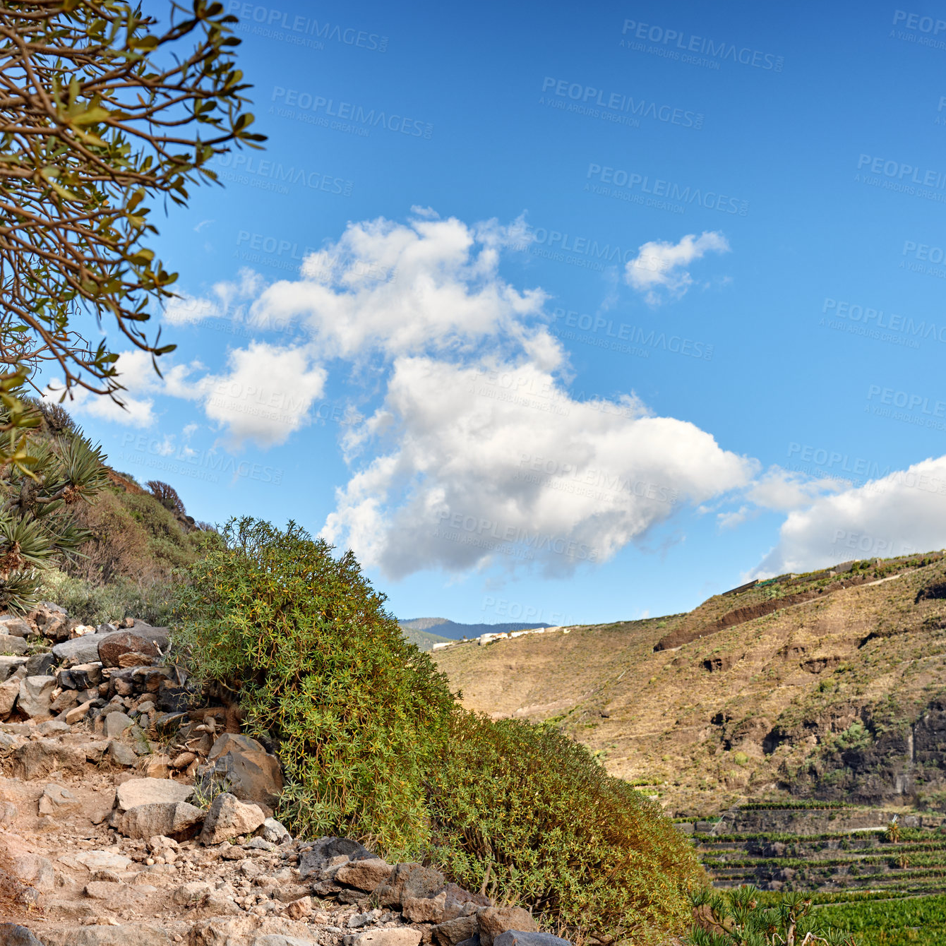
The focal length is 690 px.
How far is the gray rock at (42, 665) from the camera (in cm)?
808.6
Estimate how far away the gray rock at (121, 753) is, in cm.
630.9
